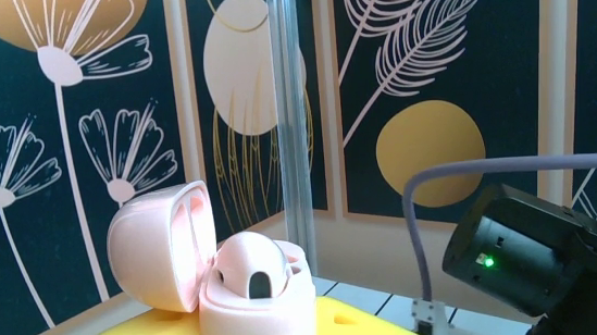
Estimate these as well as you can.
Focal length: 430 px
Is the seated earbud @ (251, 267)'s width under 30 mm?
Yes
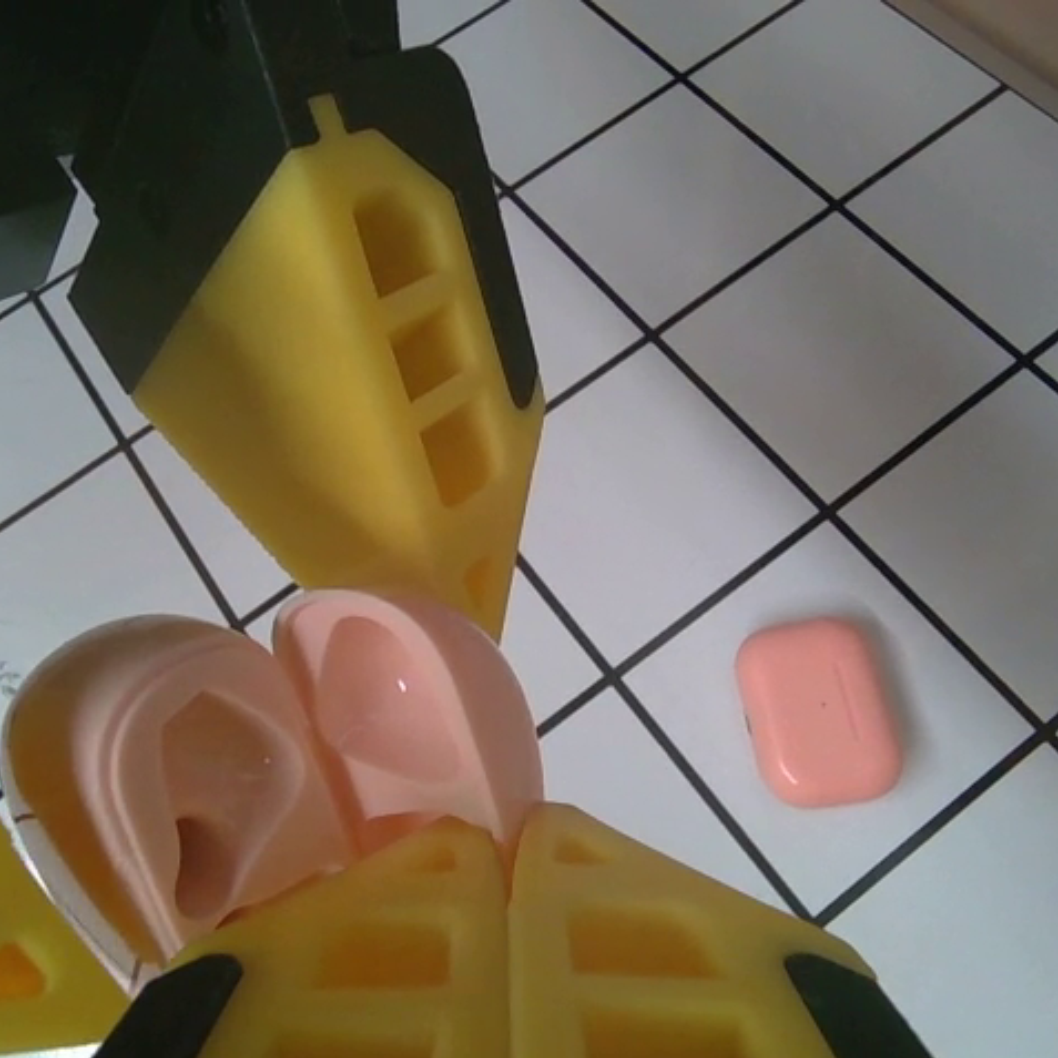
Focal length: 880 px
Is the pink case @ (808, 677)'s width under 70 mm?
Yes
